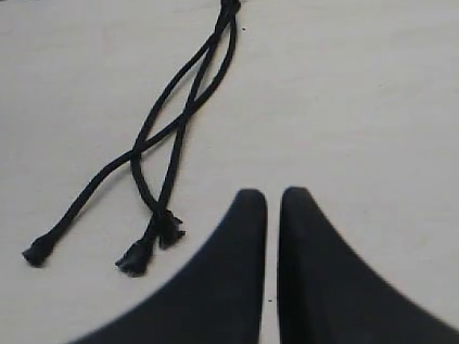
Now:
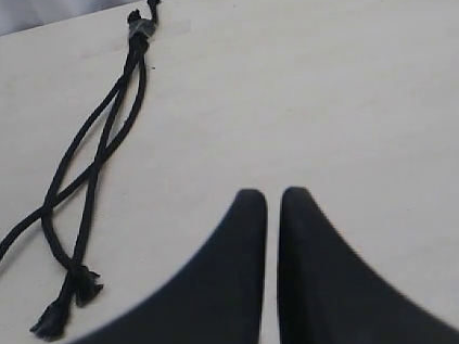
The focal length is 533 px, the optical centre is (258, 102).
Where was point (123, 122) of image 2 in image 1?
[211, 78]
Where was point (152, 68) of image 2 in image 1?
[243, 29]
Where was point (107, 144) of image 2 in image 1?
[196, 98]
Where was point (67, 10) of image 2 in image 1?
out of view
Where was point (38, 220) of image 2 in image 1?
[127, 162]
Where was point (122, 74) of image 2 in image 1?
[212, 32]
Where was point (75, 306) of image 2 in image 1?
[158, 247]
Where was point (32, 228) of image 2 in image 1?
[121, 169]
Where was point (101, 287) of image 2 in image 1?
[183, 233]
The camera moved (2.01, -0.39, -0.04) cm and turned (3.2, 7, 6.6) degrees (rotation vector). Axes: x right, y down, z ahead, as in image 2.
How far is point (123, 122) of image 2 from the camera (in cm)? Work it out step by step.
In image 1: (211, 78)
Lens distortion: small
Corrected for the turn = (211, 78) rotated by (-3.2, -7, -6.6) degrees = (144, 117)
Parallax in x = 144 − 123 = 21 px
Pixels from centre = 144 − 258 = -114 px
Depth = (focal length × move right − pixels from centre × move ahead) / parallax = (533 × 2.01 − (-114) × (-0.04)) / 21 = (1071.33 − 4.56) / 21 = 1066.77 / 21 = 50.8 cm
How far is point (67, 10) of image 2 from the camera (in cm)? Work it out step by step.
In image 1: out of view, so can't triangulate
Estimated depth ≈ 77.4 cm
